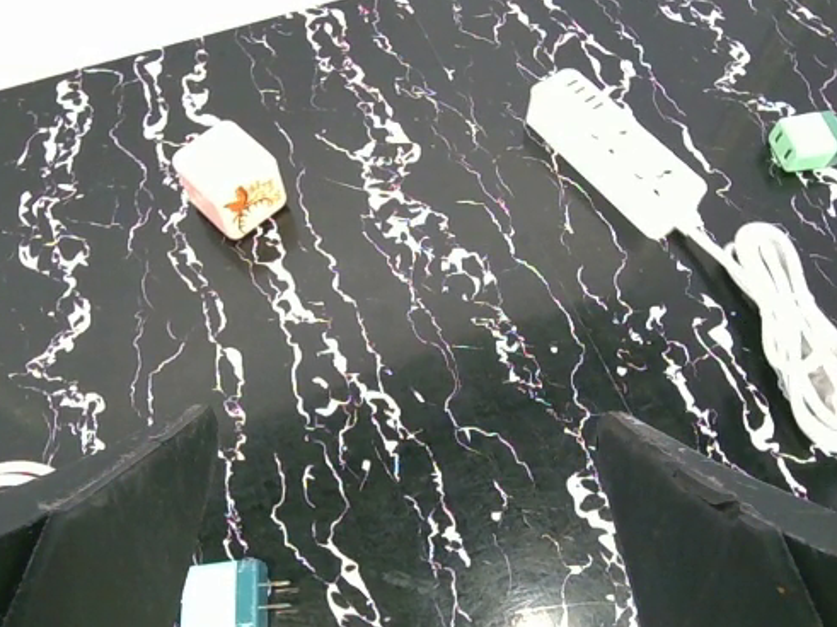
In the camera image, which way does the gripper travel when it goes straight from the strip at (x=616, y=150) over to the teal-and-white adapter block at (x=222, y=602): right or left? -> Left.
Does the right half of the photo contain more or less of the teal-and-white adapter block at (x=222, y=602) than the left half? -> Less.
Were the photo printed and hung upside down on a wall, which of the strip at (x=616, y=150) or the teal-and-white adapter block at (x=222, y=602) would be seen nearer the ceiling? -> The teal-and-white adapter block.
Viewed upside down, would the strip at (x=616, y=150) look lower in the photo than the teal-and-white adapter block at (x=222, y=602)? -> Yes.
